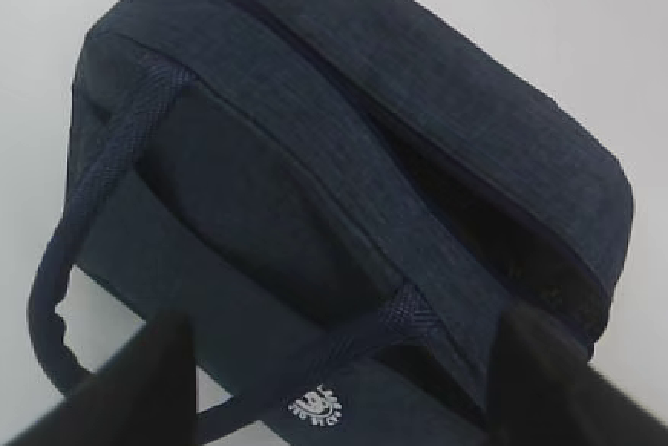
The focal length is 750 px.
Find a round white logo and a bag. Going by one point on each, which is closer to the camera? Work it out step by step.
Round white logo: at (320, 408), depth ≈ 32.9 cm
Bag: at (307, 172), depth ≈ 24.0 cm
Depths: 24.0 < 32.9
Closer: bag
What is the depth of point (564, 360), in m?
0.099
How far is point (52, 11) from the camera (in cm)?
47.3
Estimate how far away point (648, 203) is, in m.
0.506
